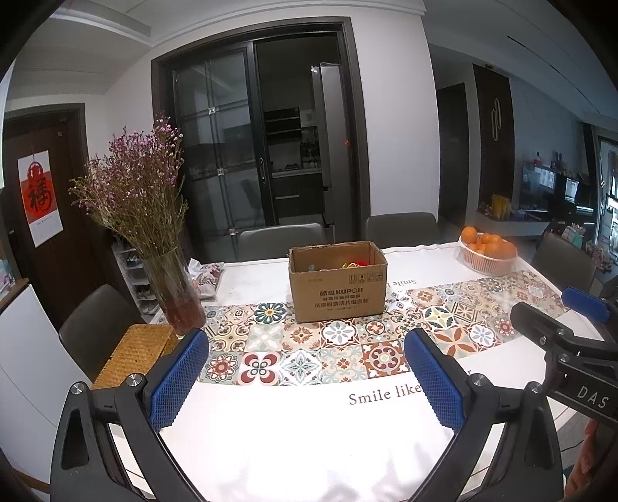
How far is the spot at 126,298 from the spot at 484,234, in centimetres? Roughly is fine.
roughly 256cm
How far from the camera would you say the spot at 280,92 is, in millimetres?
roughly 2941mm
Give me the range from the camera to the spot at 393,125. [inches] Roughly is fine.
roughly 54in
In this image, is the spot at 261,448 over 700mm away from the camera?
no
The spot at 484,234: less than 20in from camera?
no
